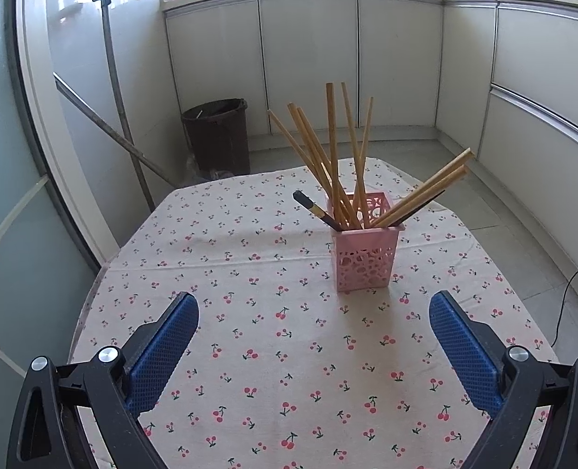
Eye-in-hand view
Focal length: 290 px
> Tell which is farther away: the surface at (142, 415) or the surface at (316, 50).
(A) the surface at (142, 415)
(B) the surface at (316, 50)
B
> Tell which is farther away: the surface at (361, 368) or the surface at (286, 57).
(A) the surface at (286, 57)
(B) the surface at (361, 368)
A
> Tell which is farther away: the surface at (310, 147) or the surface at (266, 397).
(A) the surface at (266, 397)
(B) the surface at (310, 147)
B
> Please tell me the depth of the surface at (103, 320) as seen from the camera.
(A) 18.2 cm
(B) 33.8 cm
(C) 116.0 cm
(D) 62.6 cm
B
